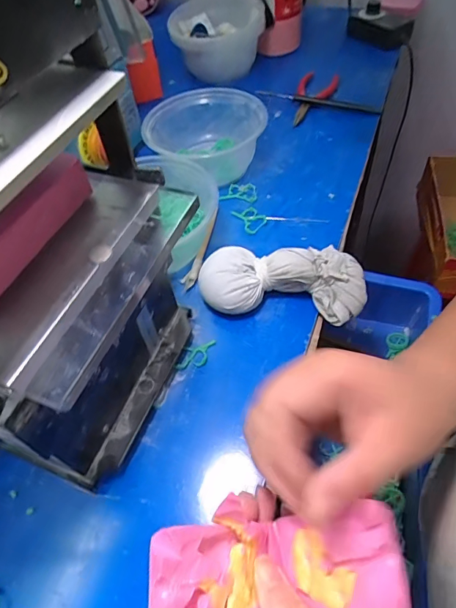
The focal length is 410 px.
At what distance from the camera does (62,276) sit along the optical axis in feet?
0.679

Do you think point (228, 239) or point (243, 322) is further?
point (228, 239)

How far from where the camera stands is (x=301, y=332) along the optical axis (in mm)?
352

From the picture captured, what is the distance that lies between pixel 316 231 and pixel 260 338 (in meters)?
0.138

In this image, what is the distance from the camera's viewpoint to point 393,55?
2.016ft

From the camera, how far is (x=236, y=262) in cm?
35.4

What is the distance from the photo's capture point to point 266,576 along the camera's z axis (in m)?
0.196

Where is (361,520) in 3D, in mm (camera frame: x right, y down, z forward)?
(57, 92, 175)

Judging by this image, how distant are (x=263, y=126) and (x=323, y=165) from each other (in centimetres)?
8.6

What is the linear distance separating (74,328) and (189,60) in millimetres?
542

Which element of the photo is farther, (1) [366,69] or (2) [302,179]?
(1) [366,69]

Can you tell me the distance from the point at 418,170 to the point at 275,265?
2.940 ft

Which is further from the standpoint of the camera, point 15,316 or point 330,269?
point 330,269

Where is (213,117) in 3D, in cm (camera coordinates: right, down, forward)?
(-1.7, -22.7, 50.3)

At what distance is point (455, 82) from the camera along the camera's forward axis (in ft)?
2.692

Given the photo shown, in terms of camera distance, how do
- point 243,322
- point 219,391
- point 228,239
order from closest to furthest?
1. point 219,391
2. point 243,322
3. point 228,239

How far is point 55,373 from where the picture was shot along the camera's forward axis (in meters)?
0.169

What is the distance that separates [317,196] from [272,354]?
8.00 inches

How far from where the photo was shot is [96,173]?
250 millimetres

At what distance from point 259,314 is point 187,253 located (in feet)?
0.291

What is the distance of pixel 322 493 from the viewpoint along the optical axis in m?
0.171

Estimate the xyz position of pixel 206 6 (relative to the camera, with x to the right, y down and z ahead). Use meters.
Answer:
(-0.035, -0.484, 0.672)

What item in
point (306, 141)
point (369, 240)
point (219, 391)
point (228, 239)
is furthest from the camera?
point (369, 240)
